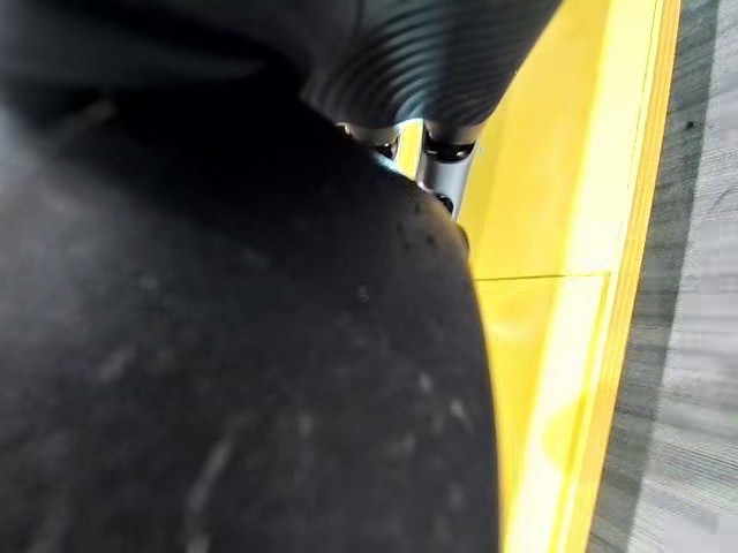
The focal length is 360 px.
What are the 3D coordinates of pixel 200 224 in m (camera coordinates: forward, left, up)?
(0.046, 0.019, 0.009)

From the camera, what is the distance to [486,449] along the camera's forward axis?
0.176 ft

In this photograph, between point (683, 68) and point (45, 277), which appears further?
point (683, 68)

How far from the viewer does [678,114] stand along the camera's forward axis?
50.2cm

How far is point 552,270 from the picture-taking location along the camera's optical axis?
0.488 m

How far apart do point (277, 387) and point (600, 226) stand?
20.05 inches

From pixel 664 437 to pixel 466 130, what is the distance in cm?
60.4

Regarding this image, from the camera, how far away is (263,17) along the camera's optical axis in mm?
44

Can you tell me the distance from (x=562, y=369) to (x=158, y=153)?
0.516 m

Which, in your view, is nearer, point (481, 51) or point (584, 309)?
point (481, 51)

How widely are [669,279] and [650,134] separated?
8.37 inches

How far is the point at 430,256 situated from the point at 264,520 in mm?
45

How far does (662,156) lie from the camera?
1.695 ft

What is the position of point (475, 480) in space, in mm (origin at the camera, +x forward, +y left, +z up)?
(50, -17, -25)

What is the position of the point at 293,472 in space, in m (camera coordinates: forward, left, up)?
(0.040, 0.006, -0.019)

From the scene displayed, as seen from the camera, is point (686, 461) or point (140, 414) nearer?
point (140, 414)

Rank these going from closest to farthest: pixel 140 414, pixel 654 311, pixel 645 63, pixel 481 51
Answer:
pixel 140 414 → pixel 481 51 → pixel 645 63 → pixel 654 311

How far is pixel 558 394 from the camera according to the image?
0.458 meters

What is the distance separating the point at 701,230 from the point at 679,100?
0.188 metres

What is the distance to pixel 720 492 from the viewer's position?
1.402 ft

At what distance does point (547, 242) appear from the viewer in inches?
19.81

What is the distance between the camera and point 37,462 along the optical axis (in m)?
0.033

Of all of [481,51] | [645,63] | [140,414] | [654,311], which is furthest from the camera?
[654,311]
